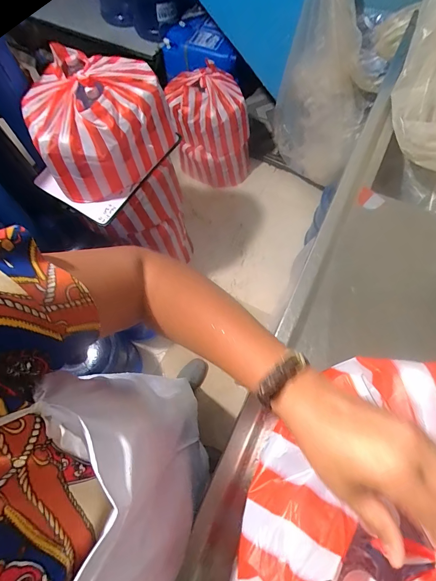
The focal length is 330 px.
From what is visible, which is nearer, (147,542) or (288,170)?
(147,542)

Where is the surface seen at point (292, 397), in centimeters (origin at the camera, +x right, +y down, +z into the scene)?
(5.8, 8.4, 25.9)

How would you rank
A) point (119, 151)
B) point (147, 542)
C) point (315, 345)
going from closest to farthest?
point (147, 542) → point (315, 345) → point (119, 151)

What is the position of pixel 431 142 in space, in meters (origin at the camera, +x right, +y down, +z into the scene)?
(0.402, -0.280, 0.624)

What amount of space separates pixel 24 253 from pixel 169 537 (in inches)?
11.97

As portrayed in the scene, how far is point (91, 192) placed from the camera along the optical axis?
934 mm

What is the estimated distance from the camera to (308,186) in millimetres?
1687

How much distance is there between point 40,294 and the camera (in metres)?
0.228

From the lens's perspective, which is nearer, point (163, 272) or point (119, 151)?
point (163, 272)

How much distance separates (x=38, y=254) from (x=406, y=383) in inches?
13.40

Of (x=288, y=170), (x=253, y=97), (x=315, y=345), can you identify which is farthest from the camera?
(x=253, y=97)

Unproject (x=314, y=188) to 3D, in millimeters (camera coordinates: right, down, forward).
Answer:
(493, -521, 1690)

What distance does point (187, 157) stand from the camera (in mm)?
1591

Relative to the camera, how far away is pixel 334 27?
1088mm

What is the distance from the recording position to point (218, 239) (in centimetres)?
161.5

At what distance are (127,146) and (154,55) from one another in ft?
4.988

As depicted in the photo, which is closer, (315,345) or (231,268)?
(315,345)

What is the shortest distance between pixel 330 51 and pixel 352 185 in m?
0.798

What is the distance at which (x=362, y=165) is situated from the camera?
67.9cm

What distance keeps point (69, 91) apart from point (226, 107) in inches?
29.83

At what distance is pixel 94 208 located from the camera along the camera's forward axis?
0.972m

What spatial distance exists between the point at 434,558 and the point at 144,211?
101.3 cm

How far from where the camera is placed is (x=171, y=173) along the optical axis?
106.4 centimetres
